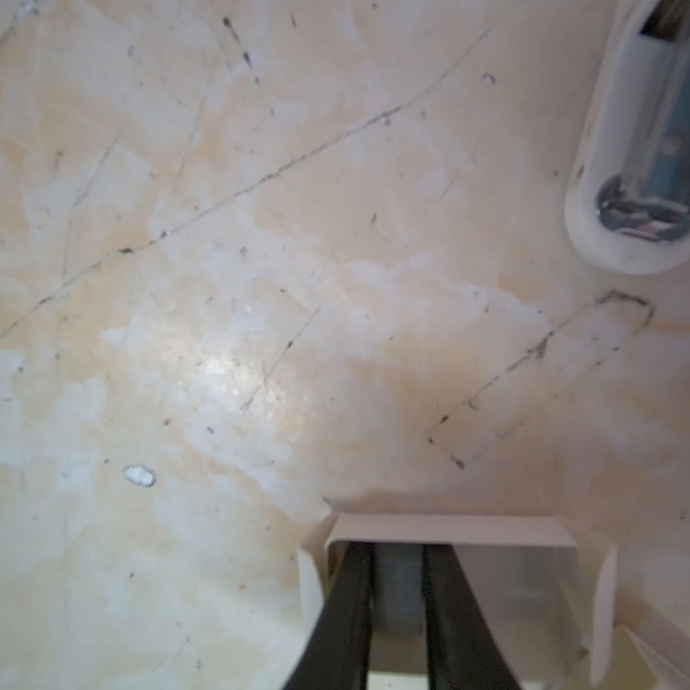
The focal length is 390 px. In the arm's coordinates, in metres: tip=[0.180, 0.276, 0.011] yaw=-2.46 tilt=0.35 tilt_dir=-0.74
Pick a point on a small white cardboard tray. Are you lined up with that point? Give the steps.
Small white cardboard tray: pixel (449, 529)
Where the gripper would land: (389, 557)
Gap right in the picture ≈ 0.015 m
Gap up in the picture ≈ 0.009 m
Picture right, in the arm's axes = (cos(yaw), sin(yaw)) = (cos(-2.46), sin(-2.46)) = (-0.777, -0.630)
Picture up, in the arm's axes = (-sin(yaw), cos(yaw)) = (0.630, -0.777)
Move = gap right × picture right + gap up × picture up = 0.015 × (-0.777, -0.630) + 0.009 × (0.630, -0.777) = (-0.006, -0.016) m
Target = tip + move = (0.180, 0.276) + (-0.006, -0.016) = (0.174, 0.260) m
Length of the move = √((-0.006)² + (-0.016)²) = 0.017 m
Lined up (within 0.02 m)? 0.017 < 0.02, so yes
